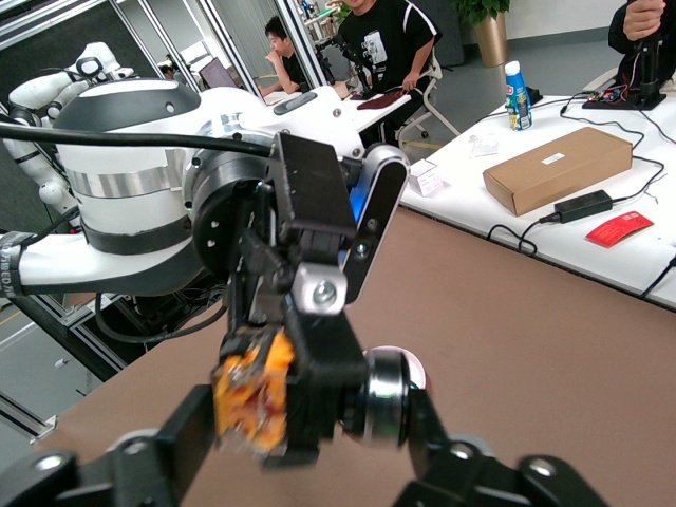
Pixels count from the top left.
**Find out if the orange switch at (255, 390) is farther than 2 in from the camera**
yes

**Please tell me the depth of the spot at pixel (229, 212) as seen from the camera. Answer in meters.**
~0.218 m

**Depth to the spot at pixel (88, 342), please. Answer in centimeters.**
~177.3 cm

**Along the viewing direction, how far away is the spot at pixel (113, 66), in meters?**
~2.094 m

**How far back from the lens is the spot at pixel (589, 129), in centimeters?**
~106.7 cm

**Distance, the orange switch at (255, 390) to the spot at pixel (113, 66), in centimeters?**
~249.0 cm

